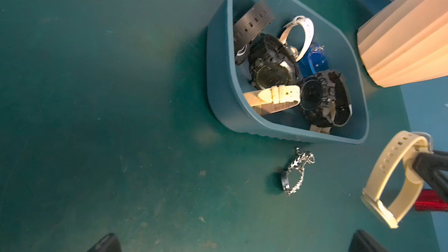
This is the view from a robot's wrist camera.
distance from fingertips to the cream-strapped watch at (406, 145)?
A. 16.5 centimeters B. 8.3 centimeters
A

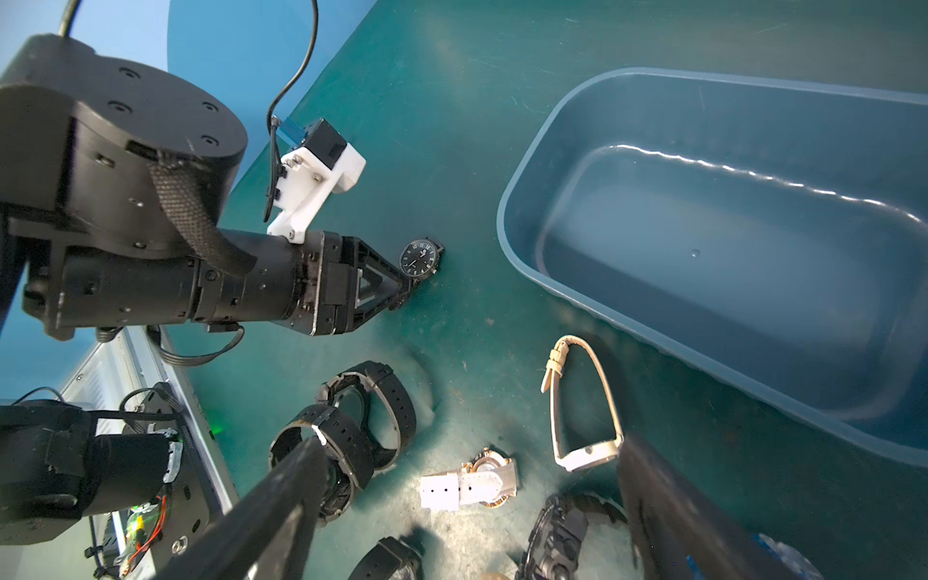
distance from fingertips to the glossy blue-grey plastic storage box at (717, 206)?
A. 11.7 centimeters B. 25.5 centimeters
B

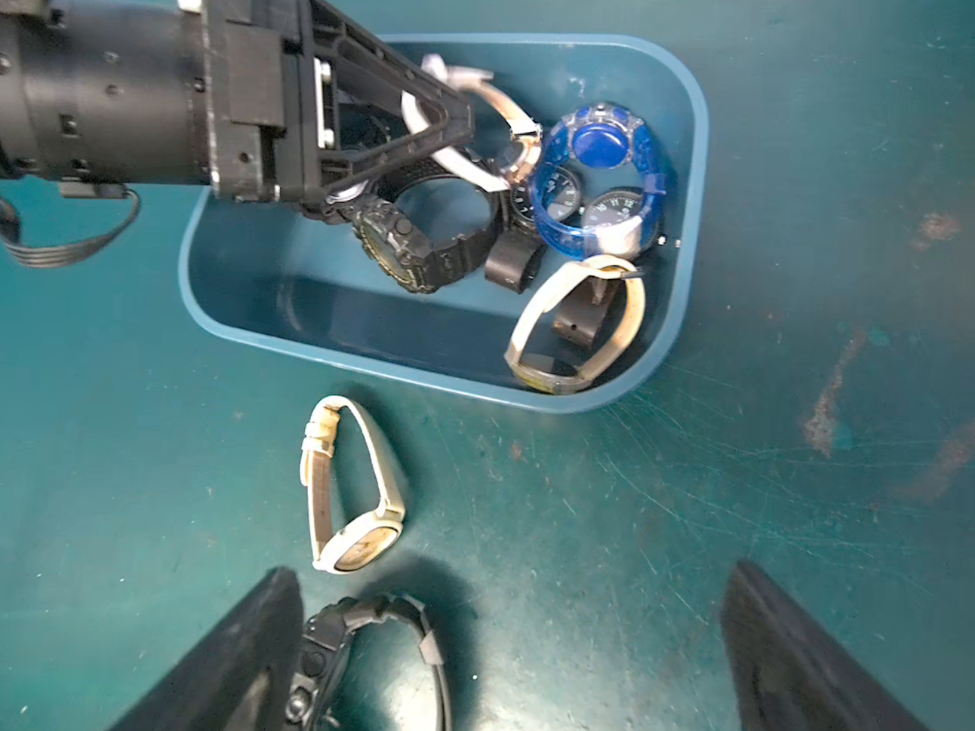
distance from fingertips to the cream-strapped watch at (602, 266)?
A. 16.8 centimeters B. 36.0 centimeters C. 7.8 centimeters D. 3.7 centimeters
A

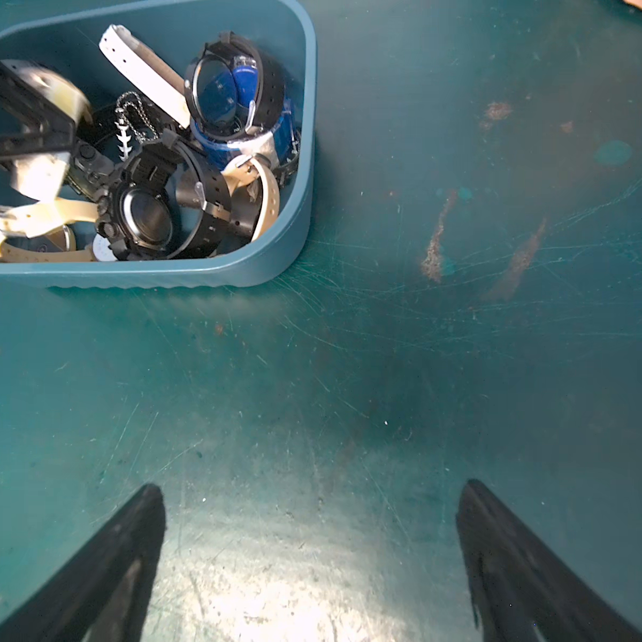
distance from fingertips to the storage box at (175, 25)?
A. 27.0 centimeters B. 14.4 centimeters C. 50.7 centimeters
A

